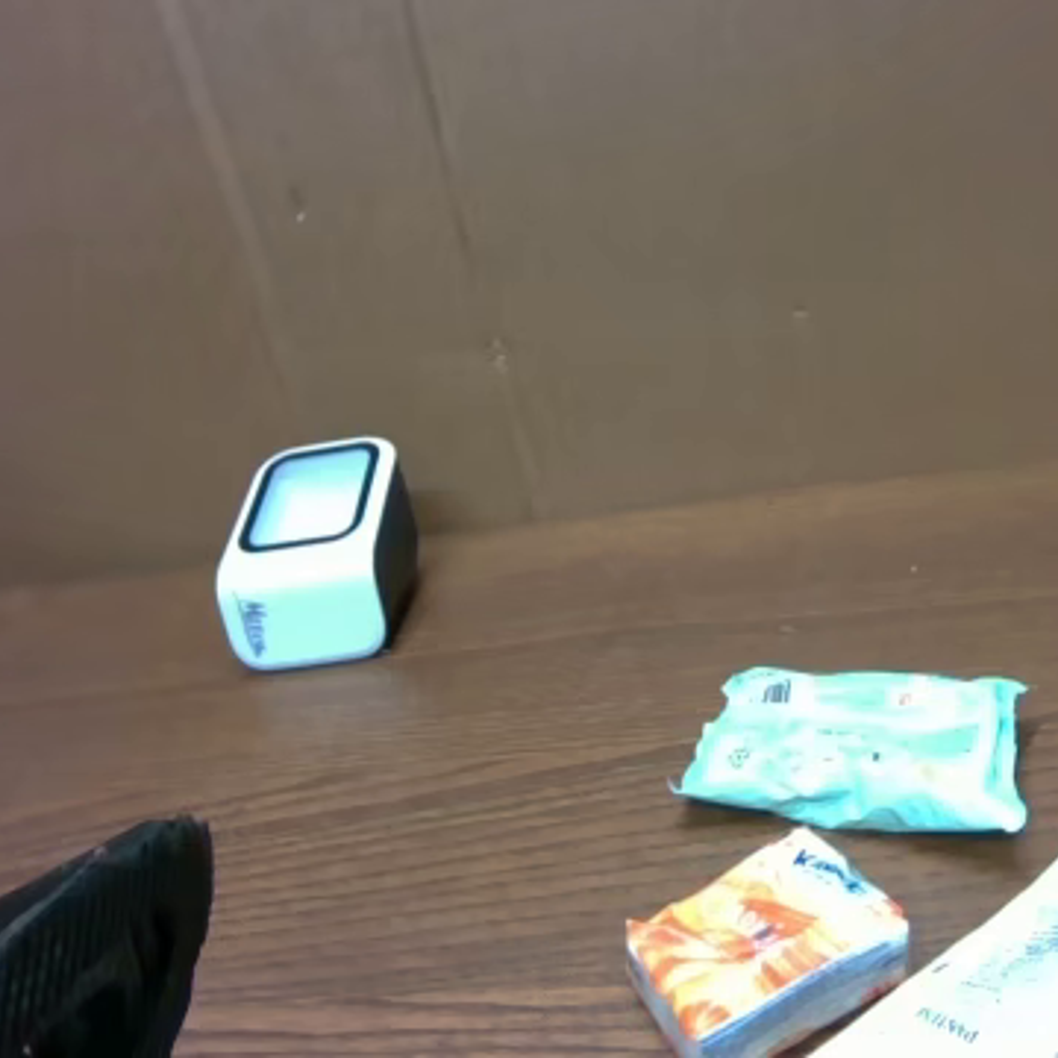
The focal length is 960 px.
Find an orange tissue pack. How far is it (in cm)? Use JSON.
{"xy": [762, 956], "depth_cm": 27.1}
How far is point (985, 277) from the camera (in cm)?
58.5
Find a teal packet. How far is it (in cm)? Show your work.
Position in the image: (859, 750)
Edges: (696, 743), (1014, 757)
Size in the image = sqrt((1014 - 696)**2 + (757 - 743)**2) = 318 px
Real size ~ 11.9 cm
Depth = focal length * real size / size in the image = 960 * 11.9 / 318 = 35.9 cm
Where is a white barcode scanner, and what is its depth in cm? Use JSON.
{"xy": [315, 571], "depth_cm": 51.4}
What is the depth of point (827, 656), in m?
0.454
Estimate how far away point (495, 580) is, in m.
0.591
